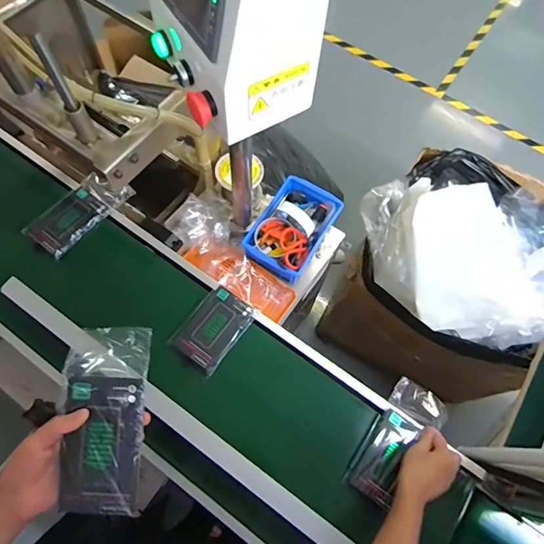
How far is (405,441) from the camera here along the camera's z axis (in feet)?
2.102

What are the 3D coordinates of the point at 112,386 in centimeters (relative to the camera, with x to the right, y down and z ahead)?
(-16.6, 11.9, 42.5)

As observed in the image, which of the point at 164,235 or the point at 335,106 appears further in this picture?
the point at 335,106

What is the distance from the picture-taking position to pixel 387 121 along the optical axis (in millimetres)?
2024

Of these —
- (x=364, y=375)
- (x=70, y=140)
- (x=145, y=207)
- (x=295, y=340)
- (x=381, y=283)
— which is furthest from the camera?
(x=364, y=375)

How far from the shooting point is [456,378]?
1.115m

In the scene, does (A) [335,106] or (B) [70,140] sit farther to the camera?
(A) [335,106]

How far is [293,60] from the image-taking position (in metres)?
0.440

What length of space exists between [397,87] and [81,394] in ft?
6.697

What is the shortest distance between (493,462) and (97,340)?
67.5 centimetres

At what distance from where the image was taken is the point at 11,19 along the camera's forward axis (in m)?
0.707

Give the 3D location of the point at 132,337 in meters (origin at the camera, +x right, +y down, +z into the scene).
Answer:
(-0.151, 0.071, 0.444)

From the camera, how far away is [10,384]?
2.483 ft

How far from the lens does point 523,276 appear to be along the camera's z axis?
104.0cm

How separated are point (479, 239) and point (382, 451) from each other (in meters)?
0.664

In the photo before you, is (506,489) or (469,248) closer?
(506,489)

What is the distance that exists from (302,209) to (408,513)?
57.3 centimetres

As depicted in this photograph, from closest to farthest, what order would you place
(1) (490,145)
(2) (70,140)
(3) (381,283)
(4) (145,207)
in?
(2) (70,140) < (3) (381,283) < (4) (145,207) < (1) (490,145)

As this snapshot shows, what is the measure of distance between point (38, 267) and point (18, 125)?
12.91 inches

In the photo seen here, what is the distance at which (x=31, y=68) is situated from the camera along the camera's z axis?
0.601 metres

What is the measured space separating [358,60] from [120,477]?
2.126 metres

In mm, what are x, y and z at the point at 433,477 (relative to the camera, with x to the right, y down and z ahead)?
(224, 285, 569)

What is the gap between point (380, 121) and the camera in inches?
79.88
